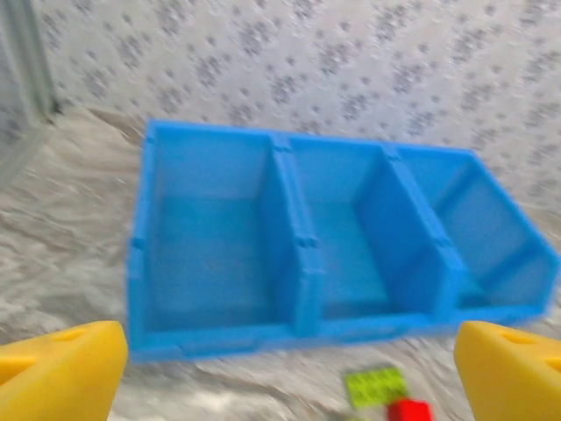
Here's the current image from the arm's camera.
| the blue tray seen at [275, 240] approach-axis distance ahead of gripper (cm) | 26.0 |
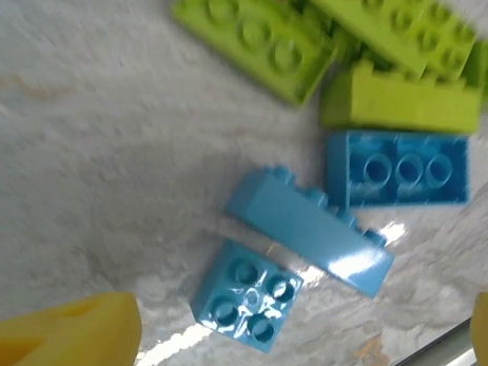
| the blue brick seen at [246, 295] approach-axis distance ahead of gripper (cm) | 5.0 |
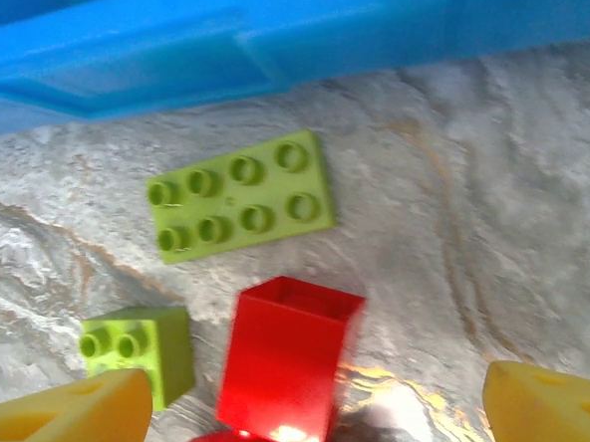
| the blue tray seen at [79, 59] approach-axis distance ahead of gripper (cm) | 2.9 |
